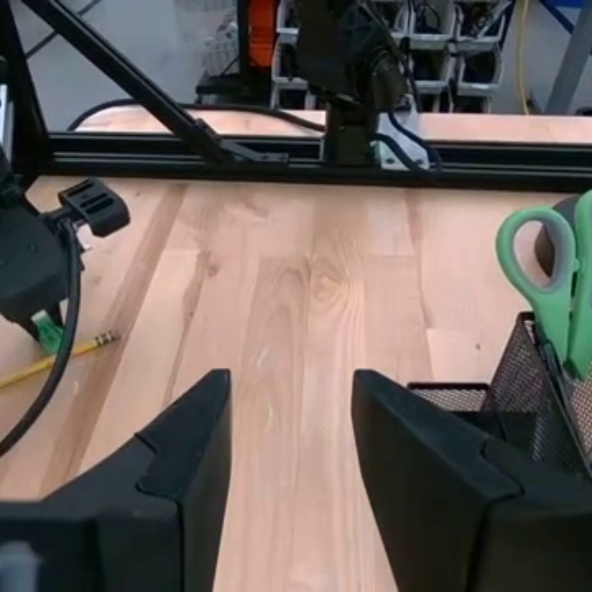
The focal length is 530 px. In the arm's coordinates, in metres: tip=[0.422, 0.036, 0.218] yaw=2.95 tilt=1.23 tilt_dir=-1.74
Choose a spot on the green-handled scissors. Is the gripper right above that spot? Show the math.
Green-handled scissors: pixel (574, 323)
Spot straight below the gripper: below the image
Offset right in the image ≈ 0.159 m
Offset up in the image ≈ 0.131 m
Image right, in the arm's axes = (cos(yaw), sin(yaw)) = (cos(2.95), sin(2.95)) = (-0.982, 0.190)
Image up, in the arm's axes = (-sin(yaw), cos(yaw)) = (-0.190, -0.982)
Move = offset right × image right + offset up × image up = 0.159 × (-0.982, 0.190) + 0.131 × (-0.190, -0.982) = (-0.181, -0.098) m
New position = tip + move = (0.422, 0.036) + (-0.181, -0.098) = (0.241, -0.062) m
Distance to move = √((-0.181)² + (-0.098)²) = 0.206 m
Lined up (within 0.02 m)? 0.206 ≥ 0.02, so no
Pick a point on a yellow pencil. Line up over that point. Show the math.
Yellow pencil: pixel (107, 337)
Spot straight below the gripper: below the image
Offset right in the image ≈ -0.128 m
Offset up in the image ≈ 0.232 m
Image right, in the arm's axes = (cos(yaw), sin(yaw)) = (cos(2.95), sin(2.95)) = (-0.982, 0.190)
Image up, in the arm's axes = (-sin(yaw), cos(yaw)) = (-0.190, -0.982)
Move = offset right × image right + offset up × image up = -0.128 × (-0.982, 0.190) + 0.232 × (-0.190, -0.982) = (0.082, -0.252) m
New position = tip + move = (0.422, 0.036) + (0.082, -0.252) = (0.504, -0.216) m
Distance to move = √(0.082² + (-0.252)²) = 0.265 m
Lined up already (within 0.02 m)? 0.265 ≥ 0.02, so no
